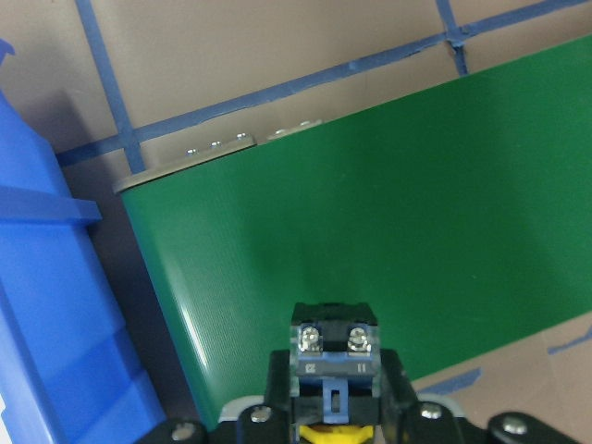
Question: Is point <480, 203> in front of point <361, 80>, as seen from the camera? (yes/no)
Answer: yes

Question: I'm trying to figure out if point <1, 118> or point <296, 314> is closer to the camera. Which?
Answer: point <296, 314>

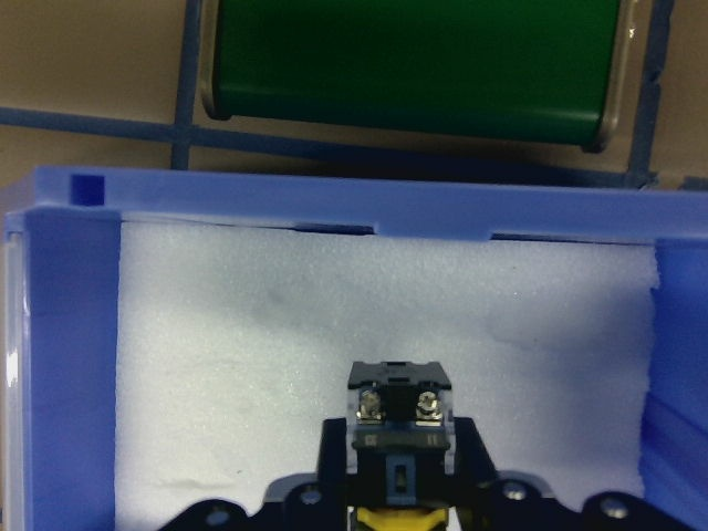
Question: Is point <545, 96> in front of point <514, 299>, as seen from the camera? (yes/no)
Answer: yes

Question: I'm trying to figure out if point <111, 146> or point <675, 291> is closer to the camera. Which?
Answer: point <675, 291>

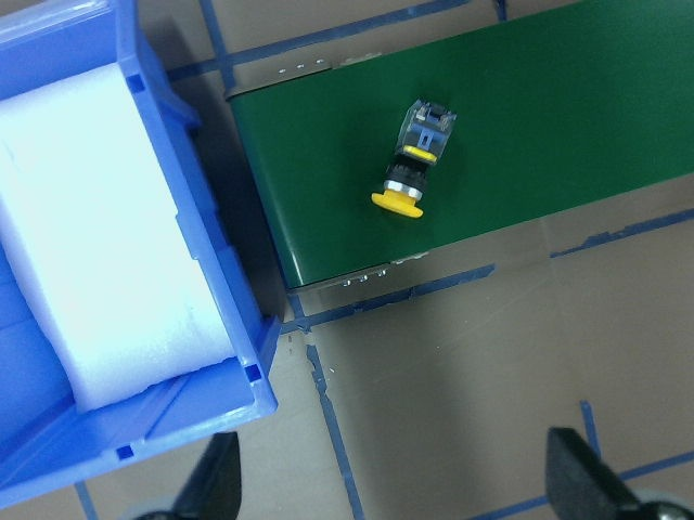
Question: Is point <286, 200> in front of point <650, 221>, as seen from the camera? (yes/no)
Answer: yes

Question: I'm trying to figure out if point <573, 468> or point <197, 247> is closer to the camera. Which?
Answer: point <573, 468>

